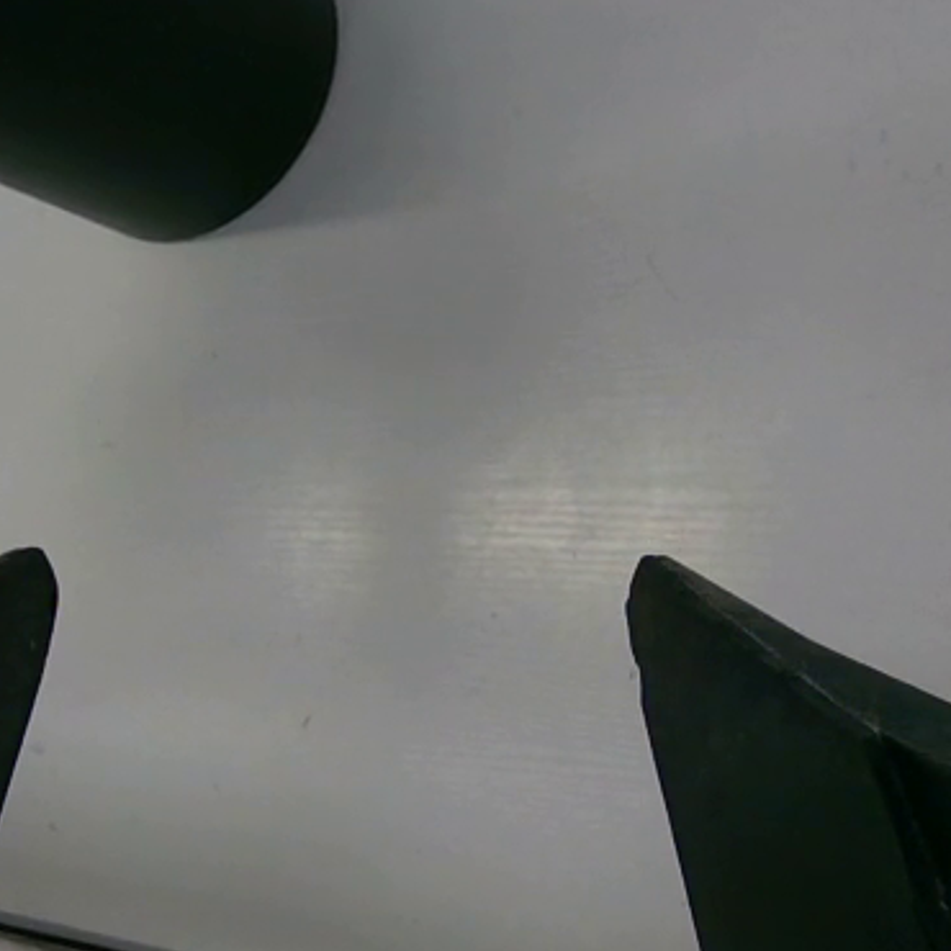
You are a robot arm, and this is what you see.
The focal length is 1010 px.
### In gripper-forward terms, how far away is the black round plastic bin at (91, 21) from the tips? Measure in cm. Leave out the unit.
26.5

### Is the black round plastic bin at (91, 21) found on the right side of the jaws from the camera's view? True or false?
false

